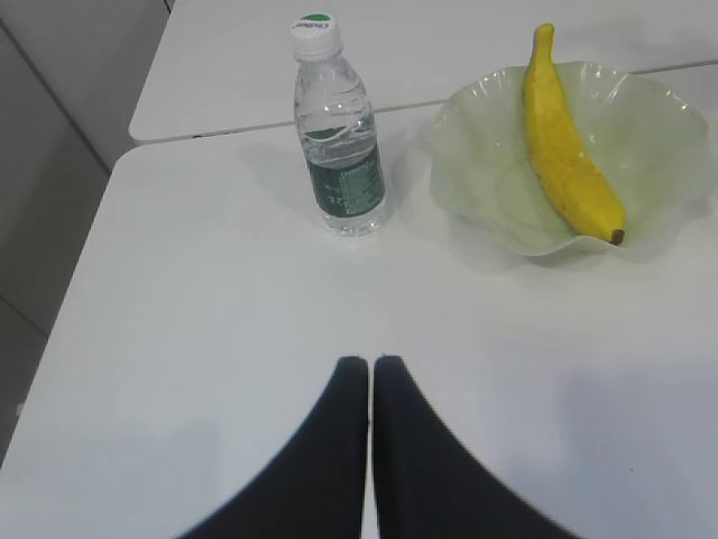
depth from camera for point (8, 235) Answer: 1.142 metres
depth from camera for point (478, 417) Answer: 0.353 metres
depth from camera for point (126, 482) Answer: 0.362 metres
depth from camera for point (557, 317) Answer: 0.390 metres
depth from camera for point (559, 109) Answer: 0.463 metres
